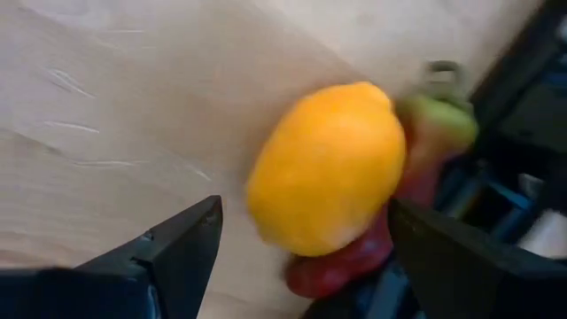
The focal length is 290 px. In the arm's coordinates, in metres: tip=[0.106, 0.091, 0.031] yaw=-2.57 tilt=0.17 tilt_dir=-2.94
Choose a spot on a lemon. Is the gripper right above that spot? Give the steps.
Lemon: at (326, 167)
Spot straight below the gripper: (313, 209)
Error right in the image ≈ 0.002 m
Error up in the image ≈ 0.020 m
Image right, in the arm's axes = (cos(yaw), sin(yaw)) = (cos(-2.57), sin(-2.57)) = (-0.841, -0.541)
Image up, in the arm's axes = (-sin(yaw), cos(yaw)) = (0.541, -0.841)
Move = error right × image right + error up × image up = 0.002 × (-0.841, -0.541) + 0.020 × (0.541, -0.841) = (0.009, -0.018) m
New position = tip + move = (0.106, 0.091) + (0.009, -0.018) = (0.115, 0.073) m
Distance to move = √(0.009² + (-0.018)²) = 0.02012 m
Lined up (within 0.02 m)? 0.02012 ≥ 0.02, so no
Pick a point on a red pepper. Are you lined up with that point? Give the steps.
Red pepper: at (355, 257)
Spot straight below the gripper: (313, 209)
Error right in the image ≈ 0.021 m
Error up in the image ≈ -0.029 m
Image right, in the arm's axes = (cos(yaw), sin(yaw)) = (cos(-2.57), sin(-2.57)) = (-0.841, -0.541)
Image up, in the arm's axes = (-sin(yaw), cos(yaw)) = (0.541, -0.841)
Move = error right × image right + error up × image up = 0.021 × (-0.841, -0.541) + (-0.029) × (0.541, -0.841) = (-0.033, 0.013) m
New position = tip + move = (0.106, 0.091) + (-0.033, 0.013) = (0.073, 0.104) m
Distance to move = √((-0.033)² + 0.013²) = 0.035 m
Lined up (within 0.02 m)? 0.035 ≥ 0.02, so no
